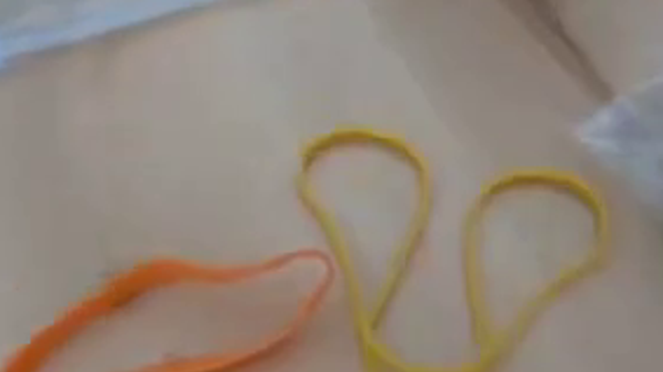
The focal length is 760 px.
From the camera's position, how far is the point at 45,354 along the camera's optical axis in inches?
6.56

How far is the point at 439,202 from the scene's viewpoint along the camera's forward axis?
0.642ft

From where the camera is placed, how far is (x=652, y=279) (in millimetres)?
182

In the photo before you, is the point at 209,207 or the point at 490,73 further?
the point at 490,73

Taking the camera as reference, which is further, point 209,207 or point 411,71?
point 411,71

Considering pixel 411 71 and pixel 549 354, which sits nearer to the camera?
pixel 549 354

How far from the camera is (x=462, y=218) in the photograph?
19.2 cm

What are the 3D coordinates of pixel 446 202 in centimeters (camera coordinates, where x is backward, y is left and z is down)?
(-19.6, -2.8, 0.5)

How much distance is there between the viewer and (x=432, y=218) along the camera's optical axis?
192mm

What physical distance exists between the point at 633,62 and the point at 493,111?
0.045 m

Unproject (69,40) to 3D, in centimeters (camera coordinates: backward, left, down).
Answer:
(-23.2, 8.0, -4.4)

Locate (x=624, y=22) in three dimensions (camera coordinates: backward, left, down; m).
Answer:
(-0.237, -0.084, -0.047)

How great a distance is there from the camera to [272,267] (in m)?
0.182

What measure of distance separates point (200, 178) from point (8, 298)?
57mm

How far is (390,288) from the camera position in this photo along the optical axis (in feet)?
0.588

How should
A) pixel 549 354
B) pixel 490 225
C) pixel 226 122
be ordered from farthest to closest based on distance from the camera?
pixel 226 122
pixel 490 225
pixel 549 354

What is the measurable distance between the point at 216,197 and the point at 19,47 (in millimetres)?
87

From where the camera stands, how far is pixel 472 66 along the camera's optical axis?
0.740 ft

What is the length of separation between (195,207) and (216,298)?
2.8 cm

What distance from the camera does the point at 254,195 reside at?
196 millimetres

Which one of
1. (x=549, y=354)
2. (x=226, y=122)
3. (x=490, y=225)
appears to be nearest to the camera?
(x=549, y=354)

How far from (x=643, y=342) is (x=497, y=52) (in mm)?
95

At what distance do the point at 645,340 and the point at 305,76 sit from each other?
0.371 ft
